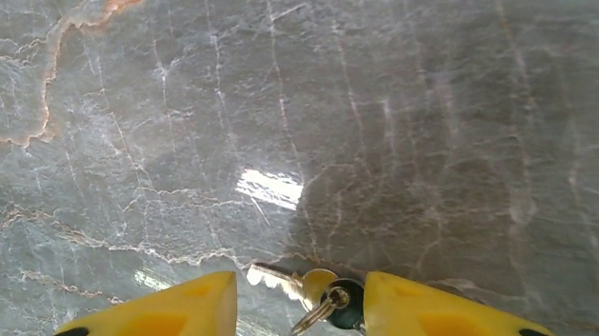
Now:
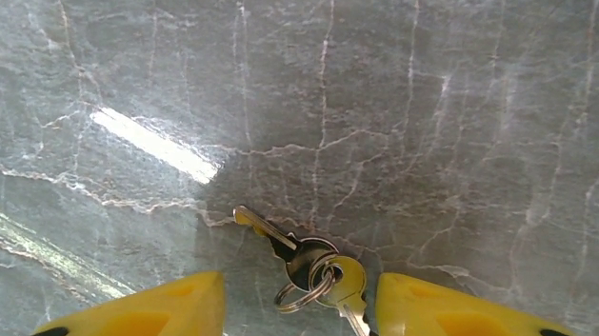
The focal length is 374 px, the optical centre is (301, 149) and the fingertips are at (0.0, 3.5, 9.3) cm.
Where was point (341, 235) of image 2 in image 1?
[342, 262]
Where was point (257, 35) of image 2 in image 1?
[233, 109]
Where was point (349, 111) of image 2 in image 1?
[315, 151]
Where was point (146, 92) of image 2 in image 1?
[176, 171]
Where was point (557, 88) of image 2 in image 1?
[492, 82]
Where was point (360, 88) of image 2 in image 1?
[318, 130]
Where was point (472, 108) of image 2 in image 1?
[418, 121]
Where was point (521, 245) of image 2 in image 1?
[518, 246]
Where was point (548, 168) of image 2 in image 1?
[515, 162]
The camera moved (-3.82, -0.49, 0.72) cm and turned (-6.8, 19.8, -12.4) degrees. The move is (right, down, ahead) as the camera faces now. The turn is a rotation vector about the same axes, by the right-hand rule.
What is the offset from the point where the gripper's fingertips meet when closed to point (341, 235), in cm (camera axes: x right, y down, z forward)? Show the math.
Match in image 1: (342, 262)
Lens distortion: small
With the camera's turn undone = (342, 262) rotated by (6.8, -19.8, 12.4) degrees = (192, 210)
Parallax in x = 192 - 341 = -149 px
Pixels from centre = 192 - 301 = -109 px
Depth = (focal length * move right - pixels from centre * move ahead) / parallax = (374 * (-3.82) - (-109) * 0.72) / (-149) = (-1428.68 - (-78.48)) / (-149) = -1350.2 / (-149) = 9.1 cm
Right of the camera = (x - centre x) * depth / focal length = (341 - 301) * 9.1 / 374 = 1.0 cm
Down from the camera = (y - centre y) * depth / focal length = (235 - 149) * 9.1 / 374 = 2.1 cm
From the fingertips = (right, down, depth) - fingertips = (1.0, 2.1, 9.1) - (0.0, 3.5, 9.3) = (1.0, -1.4, -0.2) cm
If I closed now, would that point be between the fingertips? maybe
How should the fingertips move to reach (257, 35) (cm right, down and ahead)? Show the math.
Match in image 1: (233, 109)
Lens distortion: small
With the camera's turn undone = (233, 109) rotated by (6.8, -19.8, 12.4) degrees = (99, 23)
Parallax in x = 99 - 257 = -158 px
Pixels from centre = 99 - 301 = -202 px
Depth = (focal length * move right - pixels from centre * move ahead) / parallax = (374 * (-3.82) - (-202) * 0.72) / (-158) = (-1428.68 - (-145.44)) / (-158) = -1283.24 / (-158) = 8.1 cm
Right of the camera = (x - centre x) * depth / focal length = (257 - 301) * 8.1 / 374 = -1.0 cm
Down from the camera = (y - centre y) * depth / focal length = (35 - 149) * 8.1 / 374 = -2.5 cm
From the fingertips = (right, down, depth) - fingertips = (-1.0, -2.5, 8.1) - (0.0, 3.5, 9.3) = (-1.0, -6.0, -1.2) cm
If I closed now, would that point be between the fingertips? no
